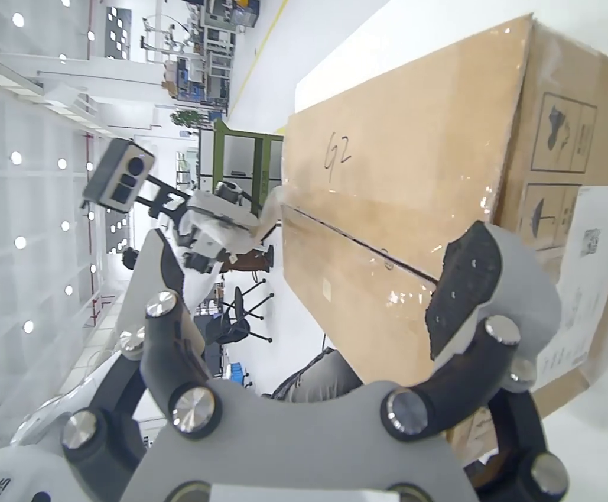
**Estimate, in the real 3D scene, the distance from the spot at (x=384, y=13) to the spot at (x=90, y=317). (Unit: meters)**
8.549 m

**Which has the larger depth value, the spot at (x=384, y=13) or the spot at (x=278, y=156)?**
The spot at (x=278, y=156)

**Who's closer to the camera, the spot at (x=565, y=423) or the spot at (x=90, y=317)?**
The spot at (x=565, y=423)

